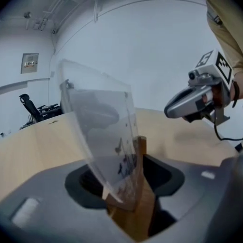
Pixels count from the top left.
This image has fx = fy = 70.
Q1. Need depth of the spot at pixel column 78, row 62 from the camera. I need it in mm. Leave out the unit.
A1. 782

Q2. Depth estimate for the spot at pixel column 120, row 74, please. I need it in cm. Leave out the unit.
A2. 61.2

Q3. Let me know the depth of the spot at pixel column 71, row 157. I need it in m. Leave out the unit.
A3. 0.137

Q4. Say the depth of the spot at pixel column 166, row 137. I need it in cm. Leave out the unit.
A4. 21.4

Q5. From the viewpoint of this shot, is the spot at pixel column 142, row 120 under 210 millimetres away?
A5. No.

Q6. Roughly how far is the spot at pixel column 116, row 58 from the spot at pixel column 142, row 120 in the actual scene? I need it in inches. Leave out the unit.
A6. 26.5

